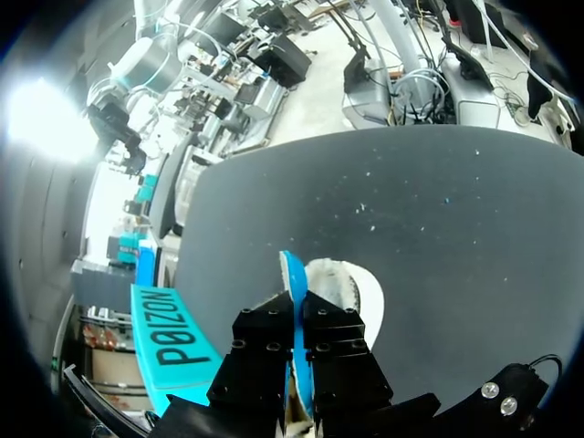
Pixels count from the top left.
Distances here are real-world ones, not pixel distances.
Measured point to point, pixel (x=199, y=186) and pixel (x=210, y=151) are 2.615 meters apart.
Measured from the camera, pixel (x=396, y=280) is 0.151 meters away.
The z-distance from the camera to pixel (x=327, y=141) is 0.239 meters.
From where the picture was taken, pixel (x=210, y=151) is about 2.645 meters away.
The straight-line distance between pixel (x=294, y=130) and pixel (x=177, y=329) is 1.564 meters.
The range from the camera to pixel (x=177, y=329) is 0.311 meters.
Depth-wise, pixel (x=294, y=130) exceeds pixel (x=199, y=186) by 0.951 meters.
